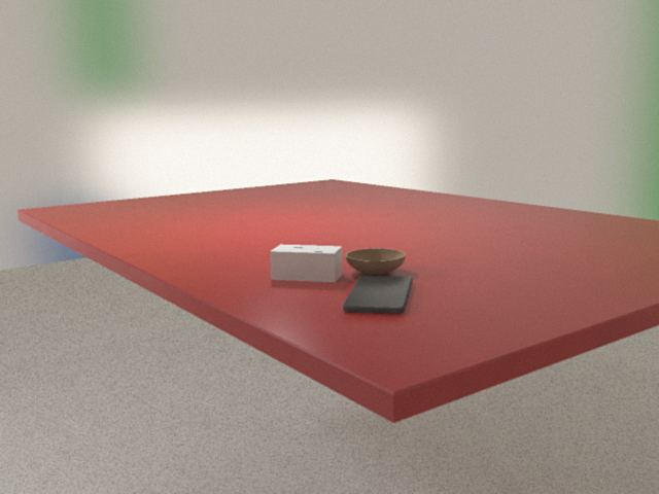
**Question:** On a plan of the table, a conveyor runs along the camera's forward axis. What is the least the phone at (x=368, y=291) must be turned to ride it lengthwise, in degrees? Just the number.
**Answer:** 11

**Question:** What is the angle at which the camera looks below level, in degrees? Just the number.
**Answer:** 12

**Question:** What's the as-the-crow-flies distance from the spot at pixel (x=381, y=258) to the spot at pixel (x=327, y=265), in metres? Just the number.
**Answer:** 0.12

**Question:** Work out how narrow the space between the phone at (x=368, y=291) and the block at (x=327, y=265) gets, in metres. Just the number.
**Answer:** 0.03

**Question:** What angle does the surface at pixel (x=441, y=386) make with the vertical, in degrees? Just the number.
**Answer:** 0

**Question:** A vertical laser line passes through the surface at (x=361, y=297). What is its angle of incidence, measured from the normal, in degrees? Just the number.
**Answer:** 0

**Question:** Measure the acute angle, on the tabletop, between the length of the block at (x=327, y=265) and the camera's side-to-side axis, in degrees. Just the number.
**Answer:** 14

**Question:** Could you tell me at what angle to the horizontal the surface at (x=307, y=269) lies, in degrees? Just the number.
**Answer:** 90

